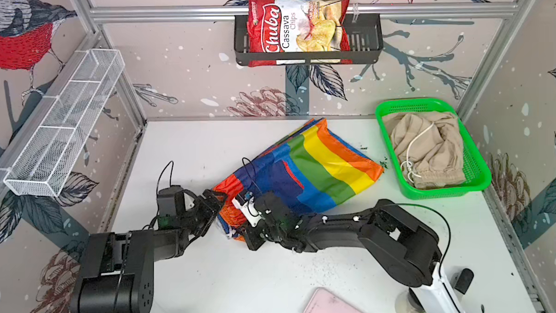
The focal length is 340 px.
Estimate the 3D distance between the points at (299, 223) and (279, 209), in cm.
5.6
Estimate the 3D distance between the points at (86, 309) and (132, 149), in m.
0.856
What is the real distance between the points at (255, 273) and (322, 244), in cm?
26.1
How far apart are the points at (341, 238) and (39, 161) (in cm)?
65.7
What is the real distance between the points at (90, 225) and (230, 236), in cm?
42.3
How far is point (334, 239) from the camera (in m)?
0.659
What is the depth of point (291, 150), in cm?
108.8
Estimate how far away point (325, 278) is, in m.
0.868
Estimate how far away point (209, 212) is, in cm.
84.9
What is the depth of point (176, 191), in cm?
77.7
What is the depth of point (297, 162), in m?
1.086
